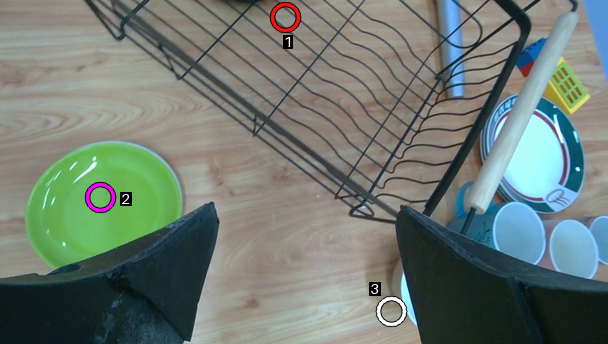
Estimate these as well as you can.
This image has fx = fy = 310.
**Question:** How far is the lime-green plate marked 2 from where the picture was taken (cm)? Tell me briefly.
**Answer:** Estimated at 35.5cm.

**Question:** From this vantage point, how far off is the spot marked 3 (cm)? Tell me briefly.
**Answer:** That's 43.0cm.

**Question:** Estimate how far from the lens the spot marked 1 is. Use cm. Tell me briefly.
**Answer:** Approximately 45.9cm.

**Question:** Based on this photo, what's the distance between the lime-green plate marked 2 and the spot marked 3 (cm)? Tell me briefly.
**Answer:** About 39.9cm.

